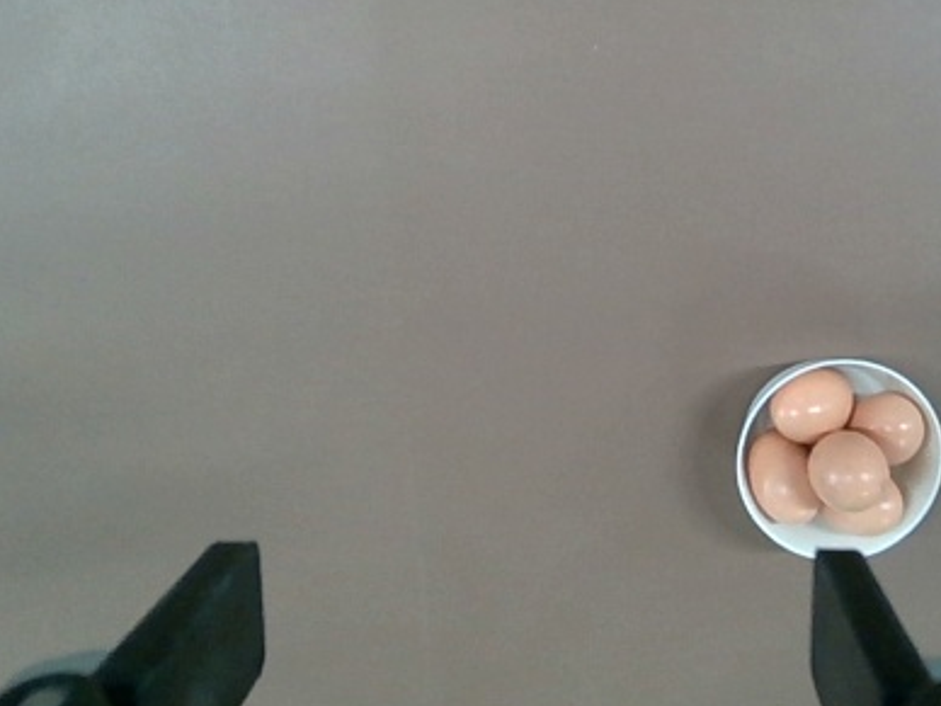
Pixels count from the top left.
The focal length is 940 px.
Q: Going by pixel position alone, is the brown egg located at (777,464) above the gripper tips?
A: yes
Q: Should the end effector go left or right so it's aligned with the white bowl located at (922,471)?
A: right
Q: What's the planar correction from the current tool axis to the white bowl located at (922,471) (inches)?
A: right 7.8, down 5.0
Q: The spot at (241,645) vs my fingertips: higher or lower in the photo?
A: lower
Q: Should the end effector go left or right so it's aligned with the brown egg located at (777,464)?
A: right
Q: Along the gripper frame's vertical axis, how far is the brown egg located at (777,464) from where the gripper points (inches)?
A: down 4.6
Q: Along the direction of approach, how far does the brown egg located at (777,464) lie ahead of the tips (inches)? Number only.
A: 14.1
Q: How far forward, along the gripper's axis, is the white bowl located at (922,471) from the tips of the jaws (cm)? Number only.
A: 36.8
